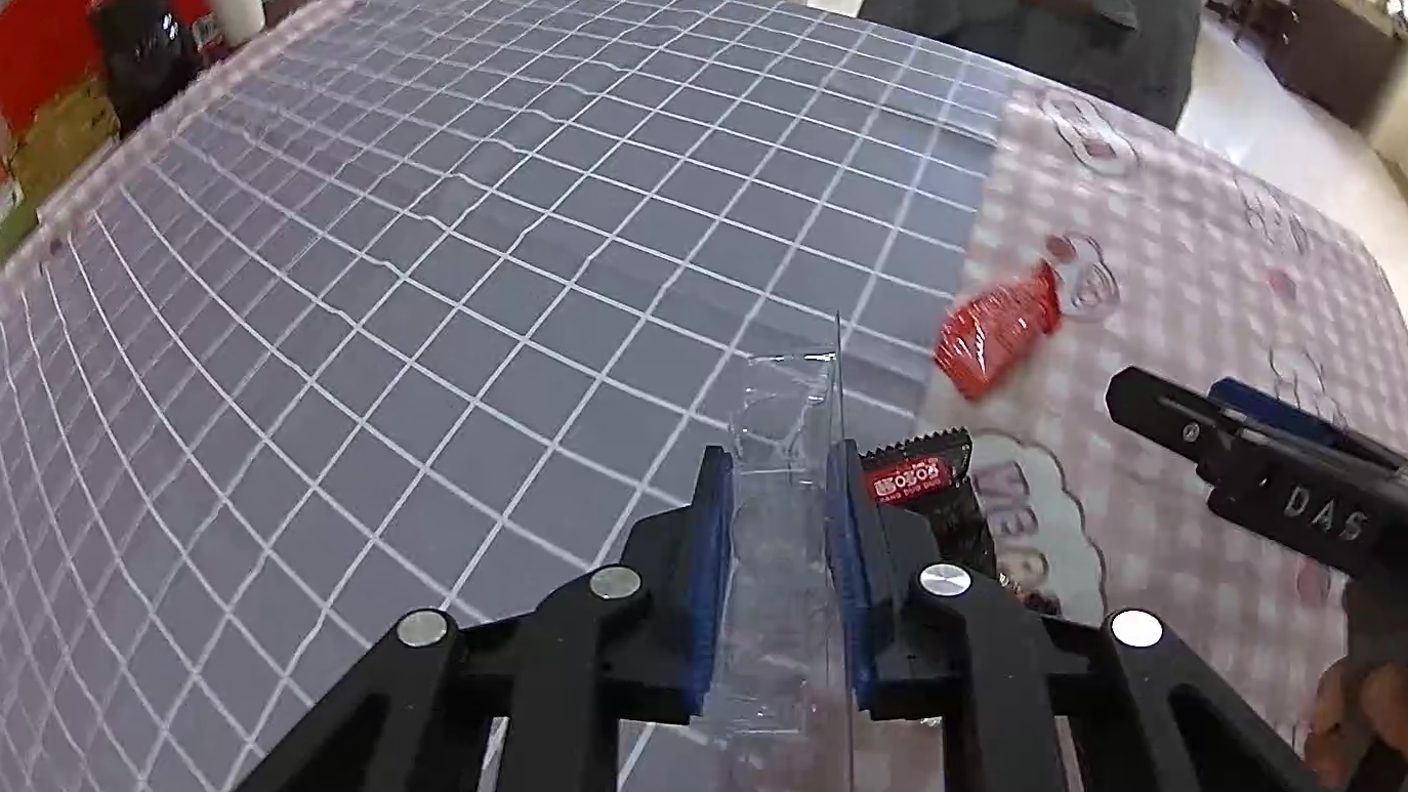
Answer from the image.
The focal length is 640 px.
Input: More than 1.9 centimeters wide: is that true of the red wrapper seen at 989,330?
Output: yes
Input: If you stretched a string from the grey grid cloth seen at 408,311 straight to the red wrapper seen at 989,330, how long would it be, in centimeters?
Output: around 25.1 centimeters
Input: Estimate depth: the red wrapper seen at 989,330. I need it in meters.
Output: around 0.255 meters
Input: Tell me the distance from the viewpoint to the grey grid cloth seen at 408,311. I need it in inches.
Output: around 9.6 inches
